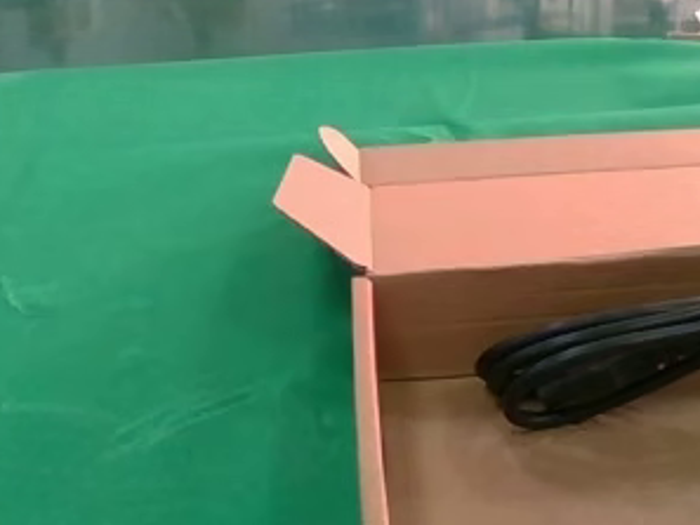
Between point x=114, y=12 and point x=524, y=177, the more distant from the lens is point x=114, y=12.
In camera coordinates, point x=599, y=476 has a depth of 13.3 inches.
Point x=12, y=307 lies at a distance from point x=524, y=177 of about 11.1 inches.
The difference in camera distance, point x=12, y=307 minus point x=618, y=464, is 5.7 inches.
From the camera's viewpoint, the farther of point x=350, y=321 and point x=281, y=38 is point x=281, y=38.
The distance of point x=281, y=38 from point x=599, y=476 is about 102.9 inches.
